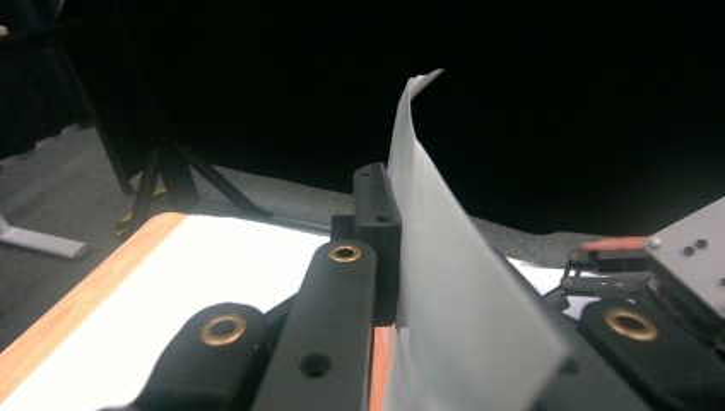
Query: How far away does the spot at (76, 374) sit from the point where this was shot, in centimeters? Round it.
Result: 31 cm
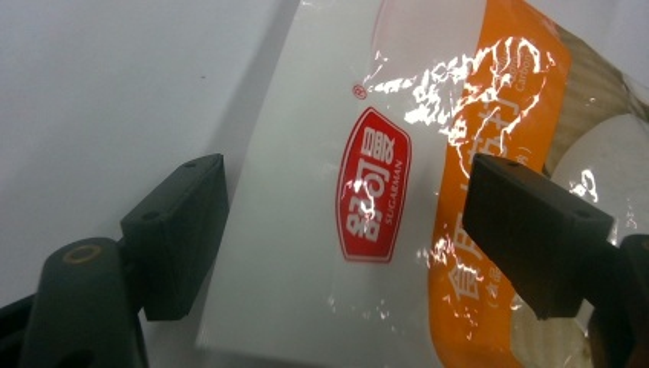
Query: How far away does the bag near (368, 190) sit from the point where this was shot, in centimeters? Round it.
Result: 10 cm
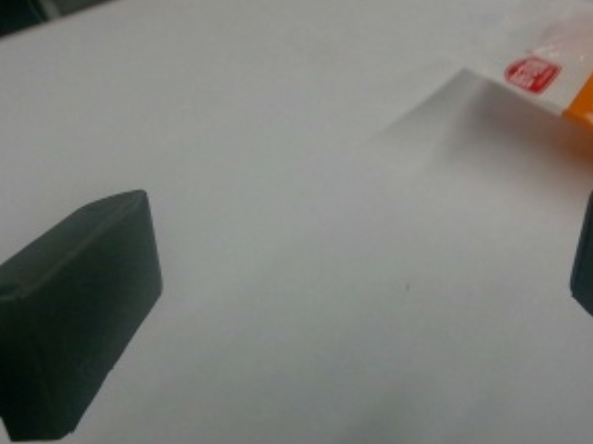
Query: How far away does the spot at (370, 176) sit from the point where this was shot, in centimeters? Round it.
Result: 21 cm
